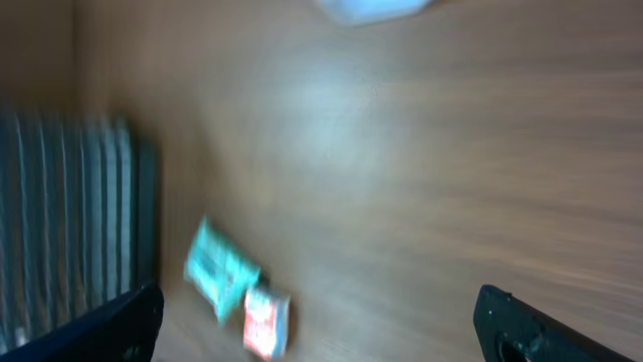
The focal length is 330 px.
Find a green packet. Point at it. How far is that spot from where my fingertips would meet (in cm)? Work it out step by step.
Where the fingertips would meet: at (317, 299), depth: about 9.5 cm
Green packet: at (219, 270), depth: about 43.7 cm
Forward = object depth - fingertip depth = 43.7 - 9.5 = 34.2 cm
Right of the fingertips: about -13.3 cm
Down from the fingertips: about 8.8 cm
Total distance = sqrt(forward^2 + right^2 + down^2) = sqrt(34.2^2 + (-13.3)^2 + 8.8^2) = 37.7 cm
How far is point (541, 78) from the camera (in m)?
0.24
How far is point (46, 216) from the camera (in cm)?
44.1
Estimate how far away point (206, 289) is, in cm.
43.4
